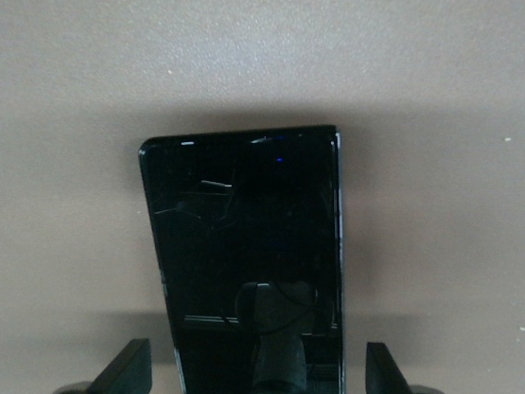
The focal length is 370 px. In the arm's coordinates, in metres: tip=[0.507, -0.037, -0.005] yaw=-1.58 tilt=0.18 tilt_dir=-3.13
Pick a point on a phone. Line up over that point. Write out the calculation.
Phone: pixel (244, 204)
Going straight down, the gripper lands at: (262, 350)
Gap right in the picture ≈ -0.003 m
Gap up in the picture ≈ 0.073 m
Picture right, in the arm's axes = (cos(yaw), sin(yaw)) = (cos(-1.58), sin(-1.58)) = (-0.009, -1.000)
Picture up, in the arm's axes = (-sin(yaw), cos(yaw)) = (1.000, -0.009)
Move = gap right * picture right + gap up * picture up = -0.003 * (-0.009, -1.000) + 0.073 * (1.000, -0.009) = (0.073, 0.002) m
New position = tip + move = (0.507, -0.037) + (0.073, 0.002) = (0.580, -0.035) m
Distance to move = sqrt(0.073^2 + 0.002^2) = 0.073 m
Already lined up (within 0.02 m)? 0.073 >= 0.02, so no
